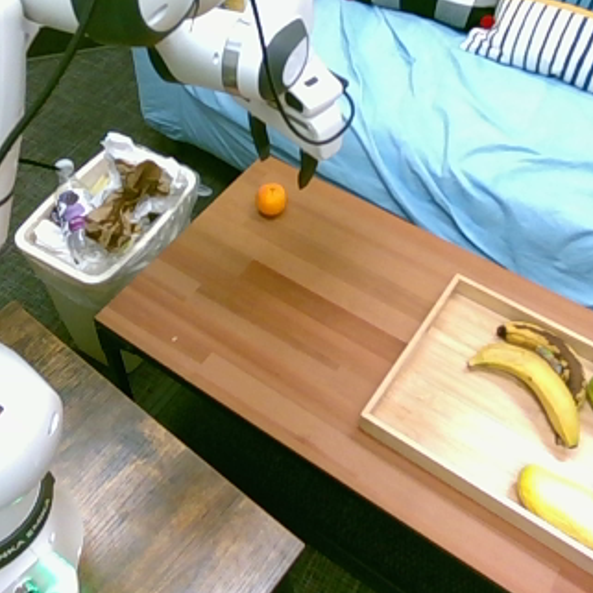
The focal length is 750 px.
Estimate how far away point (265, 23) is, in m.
0.849
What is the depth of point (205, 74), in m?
0.871
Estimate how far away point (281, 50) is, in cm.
84.2
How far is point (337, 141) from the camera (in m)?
1.005
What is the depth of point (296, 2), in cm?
87.4
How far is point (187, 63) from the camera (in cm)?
87.2
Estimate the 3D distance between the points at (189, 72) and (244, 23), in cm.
8.7
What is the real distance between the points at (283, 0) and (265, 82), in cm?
9.9
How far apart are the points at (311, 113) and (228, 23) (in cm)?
16.5
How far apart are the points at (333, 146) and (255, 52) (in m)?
0.217
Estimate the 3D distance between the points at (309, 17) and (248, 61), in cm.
12.1
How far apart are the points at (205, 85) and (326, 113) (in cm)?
17.5
